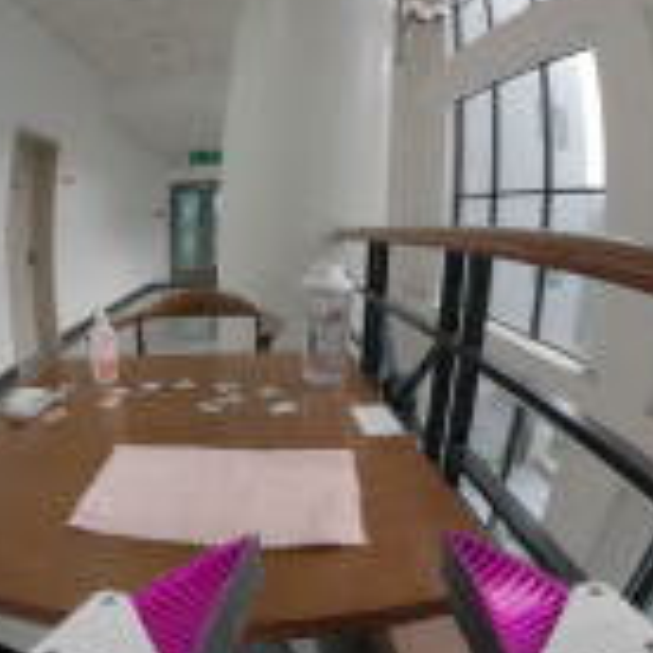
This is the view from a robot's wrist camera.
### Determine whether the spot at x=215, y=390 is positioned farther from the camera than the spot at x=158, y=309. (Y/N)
N.

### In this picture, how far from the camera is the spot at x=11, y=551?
257 mm.

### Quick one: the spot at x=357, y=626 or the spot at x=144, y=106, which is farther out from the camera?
The spot at x=144, y=106.

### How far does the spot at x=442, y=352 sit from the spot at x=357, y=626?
601 mm.

